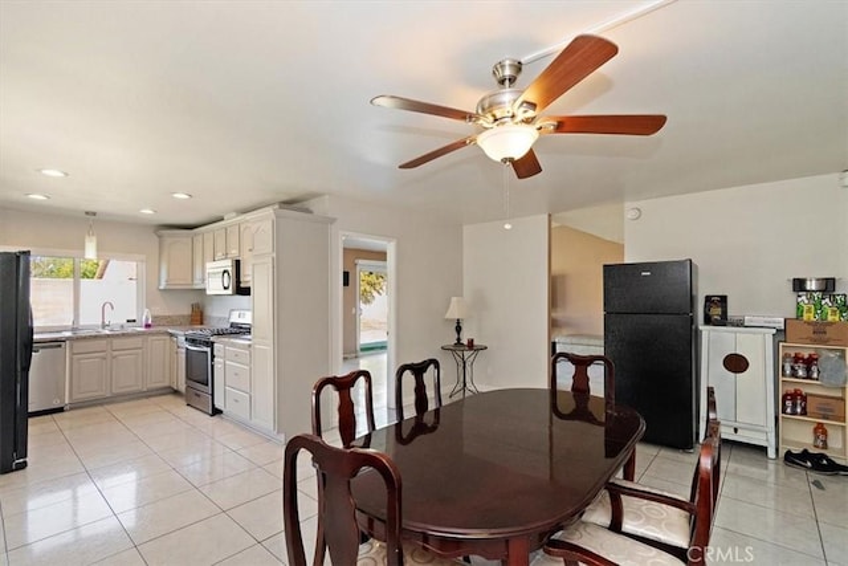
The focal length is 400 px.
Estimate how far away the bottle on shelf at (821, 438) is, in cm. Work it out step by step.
Opposite edges: (820, 422), (820, 449)
Actual span ≈ 21.6 cm
Apparent span = 449 − 422 = 27 px
Distance = focal length × actual span ÷ apparent span = 400 × 21.6 ÷ 27 = 320.0 cm
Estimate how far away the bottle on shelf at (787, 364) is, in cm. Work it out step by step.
Opposite edges: (786, 352), (786, 377)
Actual span ≈ 20.9 cm
Apparent span = 377 − 352 = 25 px
Distance = focal length × actual span ÷ apparent span = 400 × 20.9 ÷ 25 = 334.4 cm
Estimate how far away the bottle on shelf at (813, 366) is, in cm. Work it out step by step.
Opposite edges: (812, 353), (813, 380)
Actual span ≈ 21.5 cm
Apparent span = √((813 − 812)² + (380 − 353)²) = 27 px
Distance = focal length × actual span ÷ apparent span = 400 × 21.5 ÷ 27 = 318.5 cm
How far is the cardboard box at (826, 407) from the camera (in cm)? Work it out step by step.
Opposite edges: (806, 405), (845, 410)
Actual span ≈ 31.8 cm
Apparent span = √((845 − 806)² + (410 − 405)²) = 39 px
Distance = focal length × actual span ÷ apparent span = 400 × 31.8 ÷ 39 = 326.2 cm
